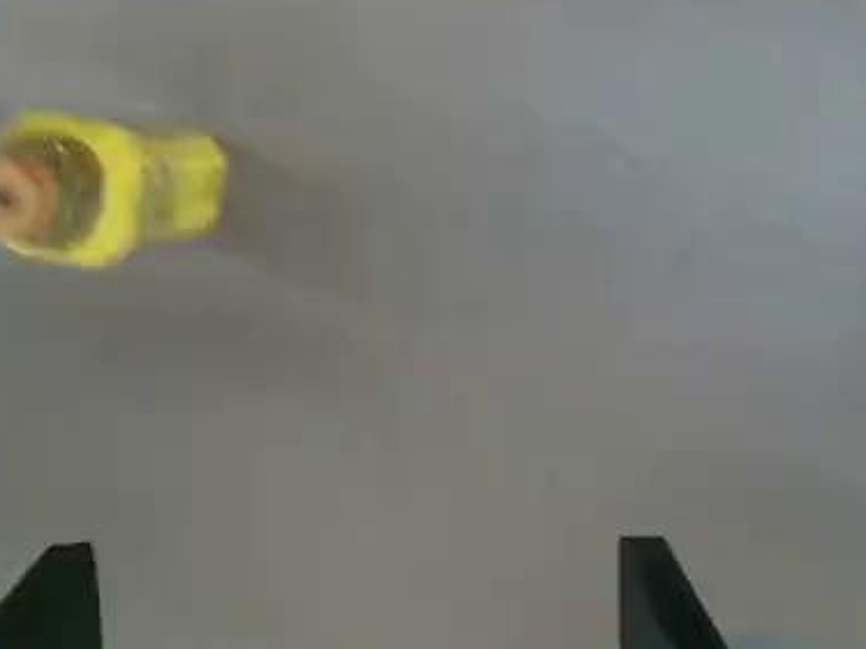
Report fingertip-to-small yellow bottle at pixel 68,188 range.
Answer: Around 23 cm.
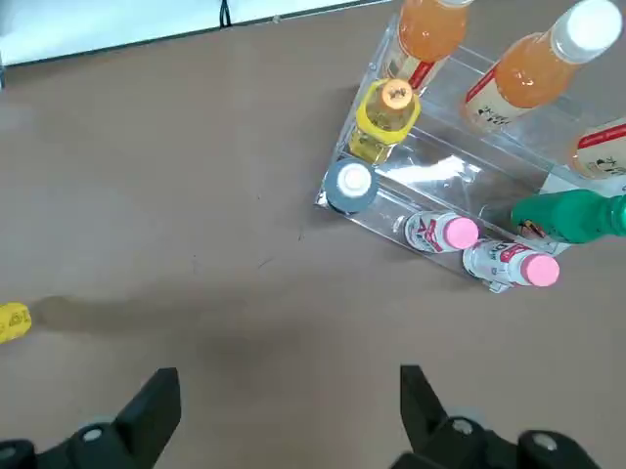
Report fingertip-to-small yellow bottle at pixel 387,112 range.
Answer: Around 28 cm.
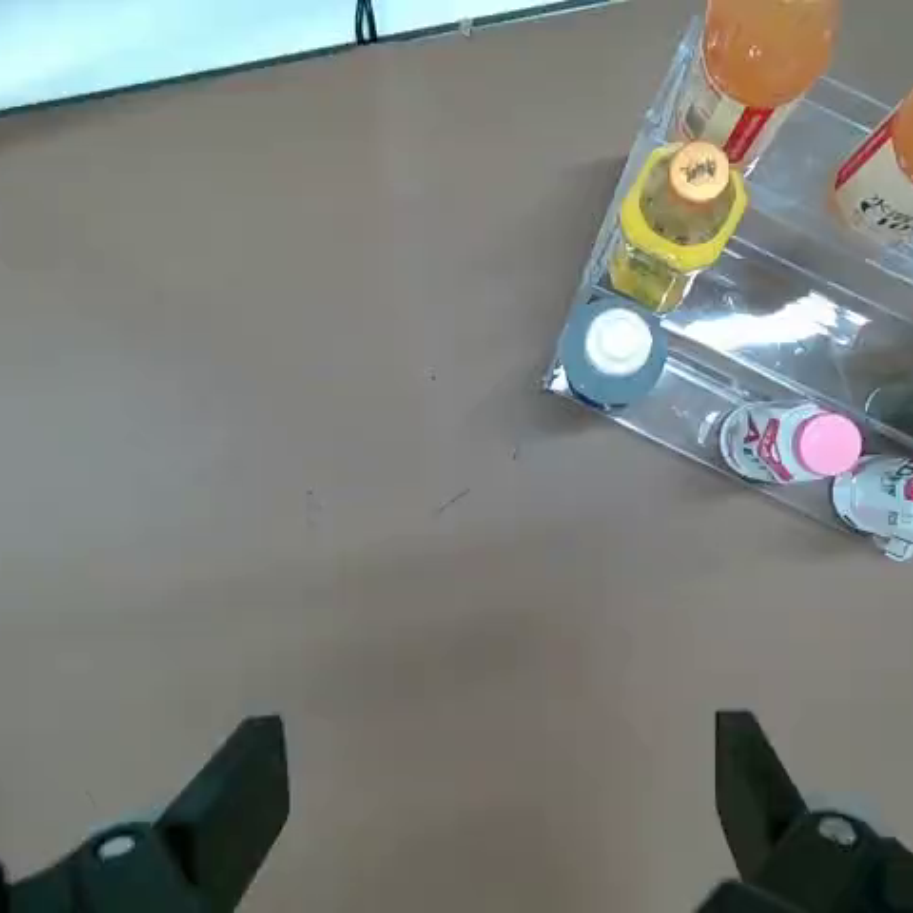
Report fingertip-to-small yellow bottle at pixel 683,208 range.
Answer: Around 28 cm.
